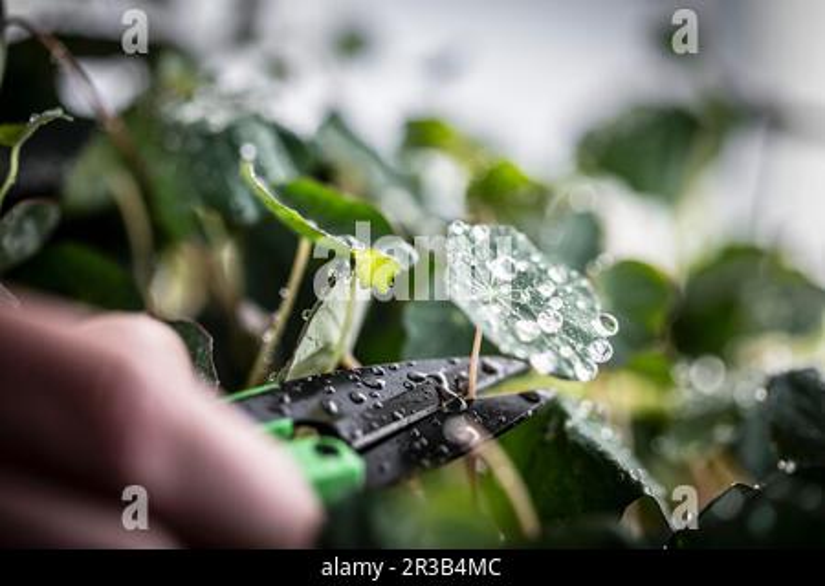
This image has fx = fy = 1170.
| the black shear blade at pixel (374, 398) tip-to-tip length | 2.2 inches |
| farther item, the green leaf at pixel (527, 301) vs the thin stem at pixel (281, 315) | The thin stem |
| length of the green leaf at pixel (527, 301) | 1.6 inches |
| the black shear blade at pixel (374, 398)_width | 0.6 inches |
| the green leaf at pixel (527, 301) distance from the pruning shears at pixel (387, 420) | 1.5 inches |
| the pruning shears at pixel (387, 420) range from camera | 9.1 inches |
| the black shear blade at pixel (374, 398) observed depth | 9.3 inches |
